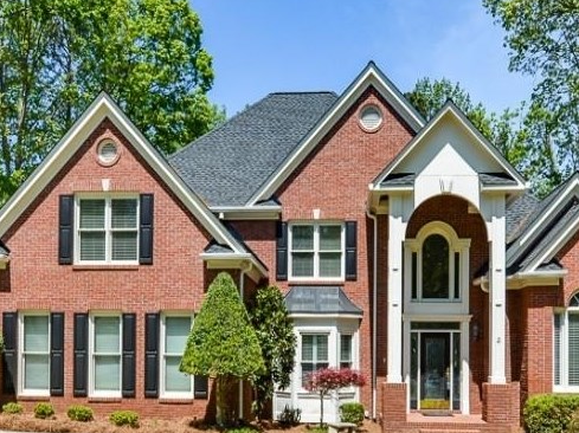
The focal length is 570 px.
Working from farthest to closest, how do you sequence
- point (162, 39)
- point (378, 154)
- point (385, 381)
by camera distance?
1. point (162, 39)
2. point (378, 154)
3. point (385, 381)

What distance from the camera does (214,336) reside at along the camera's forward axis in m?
14.0

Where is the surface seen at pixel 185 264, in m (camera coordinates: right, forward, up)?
(-2.93, 16.06, -1.44)

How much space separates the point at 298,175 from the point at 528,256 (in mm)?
7241

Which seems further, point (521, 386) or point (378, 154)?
point (378, 154)

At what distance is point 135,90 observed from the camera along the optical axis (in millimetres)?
28824

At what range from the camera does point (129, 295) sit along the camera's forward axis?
16.1 metres

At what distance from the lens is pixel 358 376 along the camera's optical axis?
48.5ft

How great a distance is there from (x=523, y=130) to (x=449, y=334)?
2022 cm

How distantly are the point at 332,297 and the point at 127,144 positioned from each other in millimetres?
7417

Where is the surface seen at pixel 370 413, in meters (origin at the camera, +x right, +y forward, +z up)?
(2.42, 16.30, -5.93)

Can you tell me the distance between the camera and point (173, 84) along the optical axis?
31.2 m

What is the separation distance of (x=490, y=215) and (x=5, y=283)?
13943mm

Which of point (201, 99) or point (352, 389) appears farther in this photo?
point (201, 99)

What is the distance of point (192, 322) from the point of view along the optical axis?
15896 millimetres

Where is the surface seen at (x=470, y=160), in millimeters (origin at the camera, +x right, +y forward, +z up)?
(5138, 16376, 1485)

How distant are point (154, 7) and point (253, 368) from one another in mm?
22163

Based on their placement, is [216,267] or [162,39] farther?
[162,39]

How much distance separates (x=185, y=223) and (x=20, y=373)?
21.0 feet

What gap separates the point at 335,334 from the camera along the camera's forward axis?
16500 millimetres

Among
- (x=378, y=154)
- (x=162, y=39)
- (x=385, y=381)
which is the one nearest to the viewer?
(x=385, y=381)

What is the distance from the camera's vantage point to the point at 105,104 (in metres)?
16.7

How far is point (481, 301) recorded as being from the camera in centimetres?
1697
